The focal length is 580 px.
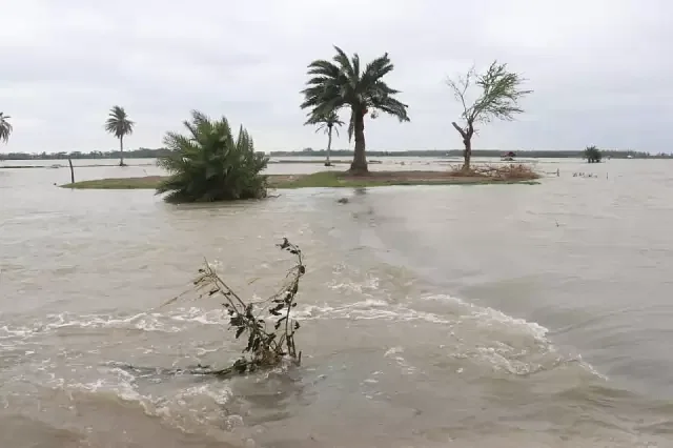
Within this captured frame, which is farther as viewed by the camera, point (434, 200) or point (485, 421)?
point (434, 200)

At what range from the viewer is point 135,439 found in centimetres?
386

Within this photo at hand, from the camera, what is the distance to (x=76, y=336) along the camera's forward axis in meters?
6.19

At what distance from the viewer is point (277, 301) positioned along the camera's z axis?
525 centimetres

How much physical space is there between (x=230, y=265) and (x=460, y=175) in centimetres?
3092

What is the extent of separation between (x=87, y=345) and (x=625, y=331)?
5.55 meters

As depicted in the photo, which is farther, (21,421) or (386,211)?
(386,211)

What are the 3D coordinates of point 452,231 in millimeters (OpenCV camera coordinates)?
(2843, 193, 14258)

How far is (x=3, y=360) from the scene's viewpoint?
5.43m

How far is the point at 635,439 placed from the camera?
3.77 m

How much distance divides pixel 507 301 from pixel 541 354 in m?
2.16

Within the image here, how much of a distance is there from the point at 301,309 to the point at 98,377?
271cm

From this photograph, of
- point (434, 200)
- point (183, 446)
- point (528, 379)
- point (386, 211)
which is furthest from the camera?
point (434, 200)

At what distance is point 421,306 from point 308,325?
1.56 meters

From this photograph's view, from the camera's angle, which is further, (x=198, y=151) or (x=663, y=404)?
(x=198, y=151)

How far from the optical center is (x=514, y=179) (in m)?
36.8

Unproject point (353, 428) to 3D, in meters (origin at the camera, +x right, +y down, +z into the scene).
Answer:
(0.12, 1.40, 3.98)

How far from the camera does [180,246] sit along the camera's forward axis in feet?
41.0

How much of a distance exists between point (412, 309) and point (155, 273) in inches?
183

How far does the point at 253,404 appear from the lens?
441 centimetres

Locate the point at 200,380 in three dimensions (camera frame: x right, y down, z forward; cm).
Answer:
(-114, 131, 490)

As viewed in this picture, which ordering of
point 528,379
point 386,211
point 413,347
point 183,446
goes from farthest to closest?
point 386,211
point 413,347
point 528,379
point 183,446

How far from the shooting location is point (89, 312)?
7145mm
